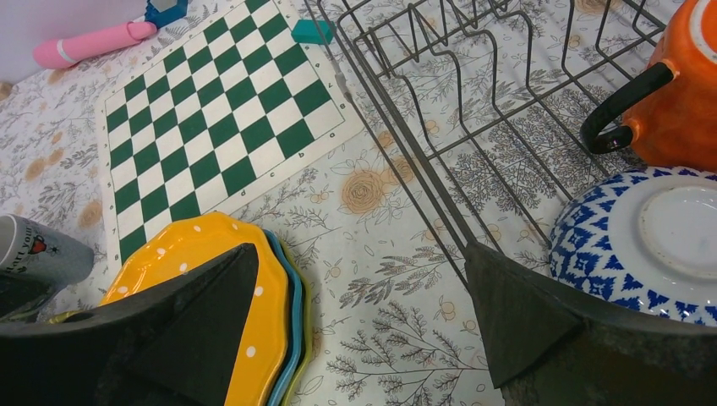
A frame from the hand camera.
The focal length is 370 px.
### which object is closer to the fingertips, the cup seen at (43, 255) or the dish rack seen at (431, 33)? just the name please.
the dish rack

### To bring the cup seen at (43, 255) to the blue patterned bowl seen at (633, 234), is the motion to the right or to the left in the image?
right

### On the screen, which way vertically is the blue patterned bowl seen at (633, 234) from the dish rack seen at (431, 33)? Up or down?
down

### In camera depth, does carrying the dish rack seen at (431, 33) to the blue patterned bowl seen at (633, 234) take it farther from the lens or closer to the lens?
closer

